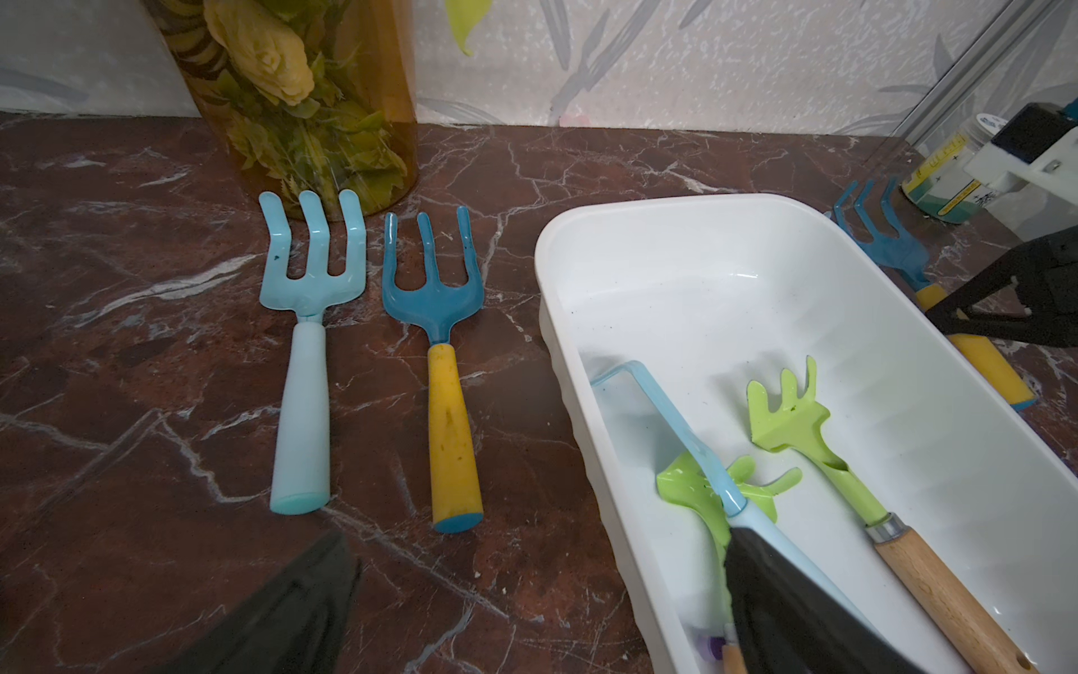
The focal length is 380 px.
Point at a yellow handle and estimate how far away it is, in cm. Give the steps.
Location: (455, 478)
Edges: (436, 345), (459, 530)
Size in the image = √((459 - 436)² + (530 - 345)²) = 186 px
Real size ≈ 10.1 cm
Depth = focal length · real size / size in the image = 380 · 10.1 / 186 = 20.6 cm
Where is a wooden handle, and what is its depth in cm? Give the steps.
Location: (963, 621)
Edges: (937, 624), (971, 594)
Size in the image = √((971 - 937)² + (624 - 594)²) = 45 px
Real size ≈ 2.4 cm
Depth = focal length · real size / size in the image = 380 · 2.4 / 45 = 20.3 cm
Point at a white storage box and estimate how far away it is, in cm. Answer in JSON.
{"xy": [724, 286], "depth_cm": 33.0}
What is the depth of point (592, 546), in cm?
20.9
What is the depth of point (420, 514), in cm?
20.3
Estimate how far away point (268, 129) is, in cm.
25.5
